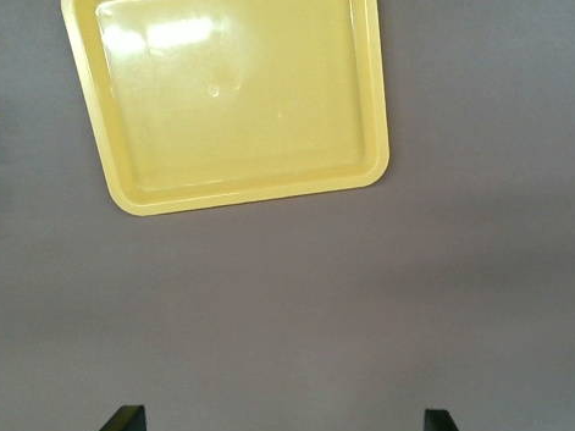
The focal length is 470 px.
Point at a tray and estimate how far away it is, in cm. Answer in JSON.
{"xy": [228, 66], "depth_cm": 54.6}
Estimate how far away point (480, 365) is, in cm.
67.6
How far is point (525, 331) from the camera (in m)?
0.663
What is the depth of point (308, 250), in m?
0.615
